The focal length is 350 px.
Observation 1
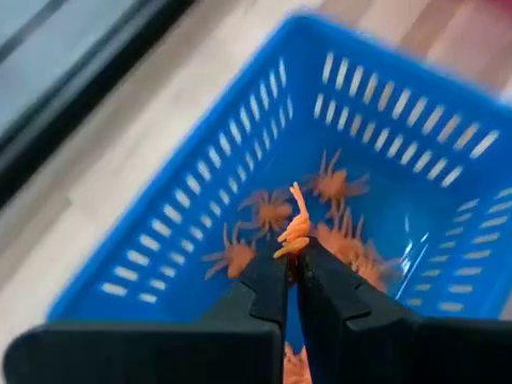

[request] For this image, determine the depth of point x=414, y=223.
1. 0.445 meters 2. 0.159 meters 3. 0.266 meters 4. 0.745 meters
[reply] 2
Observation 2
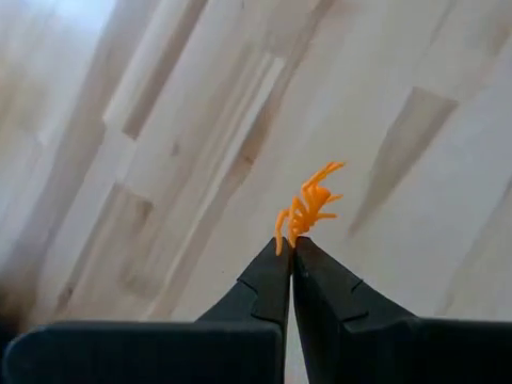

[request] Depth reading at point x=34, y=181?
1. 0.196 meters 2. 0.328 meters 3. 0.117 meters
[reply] 2
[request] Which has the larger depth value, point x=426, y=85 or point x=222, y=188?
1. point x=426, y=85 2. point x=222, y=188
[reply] 2
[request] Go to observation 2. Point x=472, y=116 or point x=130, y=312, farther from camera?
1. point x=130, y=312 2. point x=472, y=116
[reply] 1
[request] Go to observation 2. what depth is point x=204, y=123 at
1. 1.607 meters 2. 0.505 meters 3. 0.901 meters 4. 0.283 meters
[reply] 4
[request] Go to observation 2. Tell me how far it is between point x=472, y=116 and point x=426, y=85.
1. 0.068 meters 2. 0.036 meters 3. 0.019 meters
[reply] 2
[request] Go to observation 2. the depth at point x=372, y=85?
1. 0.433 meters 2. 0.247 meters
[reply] 2
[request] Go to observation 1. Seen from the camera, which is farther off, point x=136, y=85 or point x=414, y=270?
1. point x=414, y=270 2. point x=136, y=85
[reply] 2
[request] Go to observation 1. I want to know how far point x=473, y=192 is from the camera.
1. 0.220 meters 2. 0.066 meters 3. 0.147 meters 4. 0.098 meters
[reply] 3
